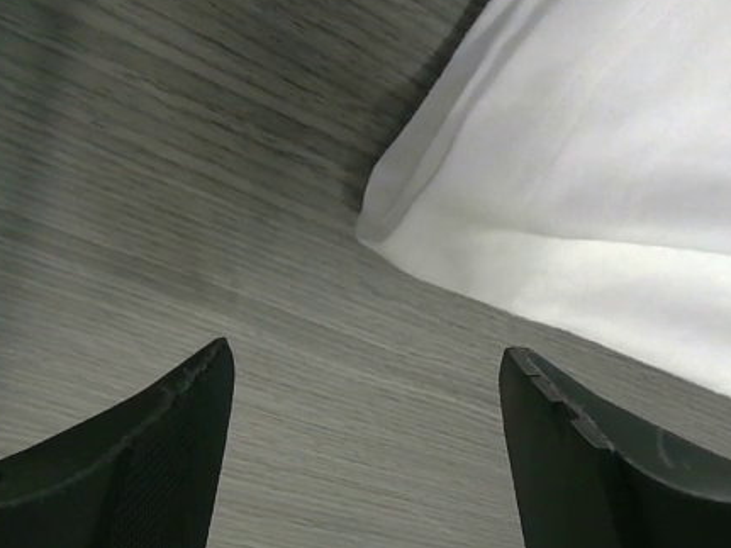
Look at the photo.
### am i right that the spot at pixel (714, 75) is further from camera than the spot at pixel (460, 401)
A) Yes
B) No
B) No

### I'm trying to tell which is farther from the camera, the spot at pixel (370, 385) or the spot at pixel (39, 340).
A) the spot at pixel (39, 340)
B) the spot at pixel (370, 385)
B) the spot at pixel (370, 385)

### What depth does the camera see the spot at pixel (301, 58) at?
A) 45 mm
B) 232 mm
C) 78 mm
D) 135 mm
D) 135 mm

